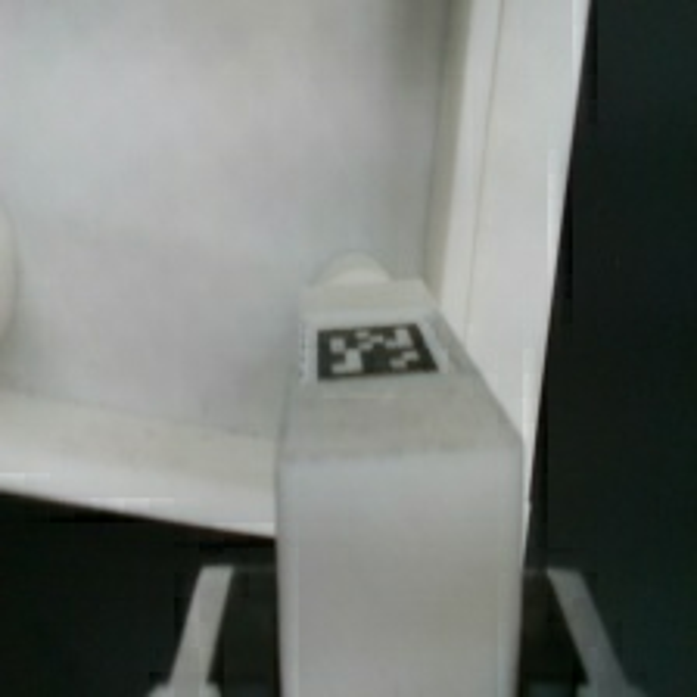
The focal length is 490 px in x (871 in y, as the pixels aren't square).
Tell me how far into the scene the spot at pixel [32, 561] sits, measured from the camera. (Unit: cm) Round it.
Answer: 16cm
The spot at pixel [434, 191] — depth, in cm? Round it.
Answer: 14cm
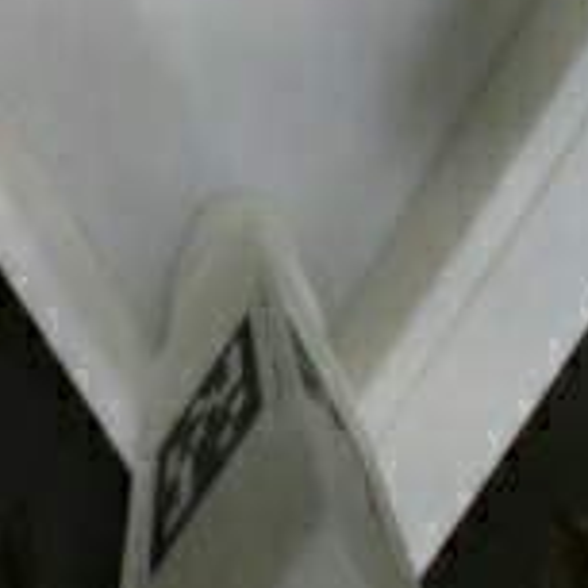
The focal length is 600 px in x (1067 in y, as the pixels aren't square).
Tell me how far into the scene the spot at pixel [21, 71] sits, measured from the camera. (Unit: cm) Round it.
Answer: 13cm
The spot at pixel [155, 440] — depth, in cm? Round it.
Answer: 10cm
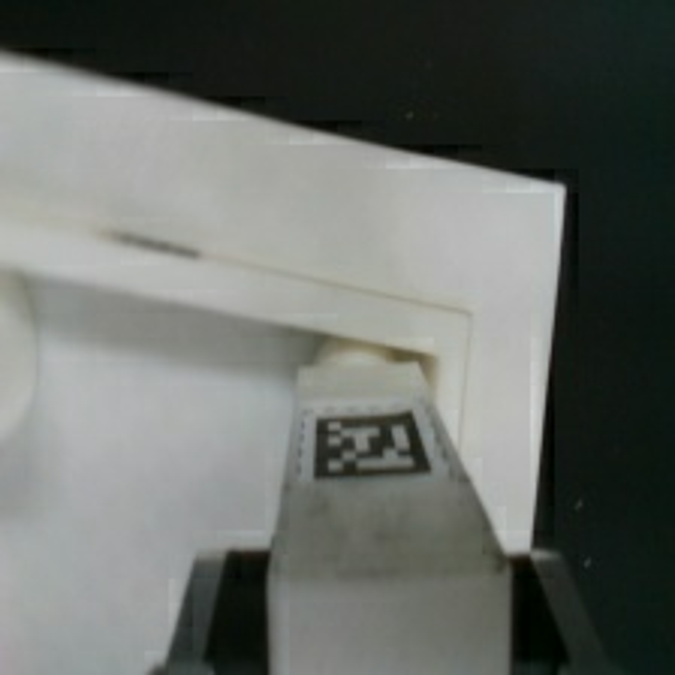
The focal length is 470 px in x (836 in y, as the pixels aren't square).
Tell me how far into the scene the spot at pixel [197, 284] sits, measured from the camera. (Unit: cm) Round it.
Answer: 12cm
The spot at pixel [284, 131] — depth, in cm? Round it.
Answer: 12cm
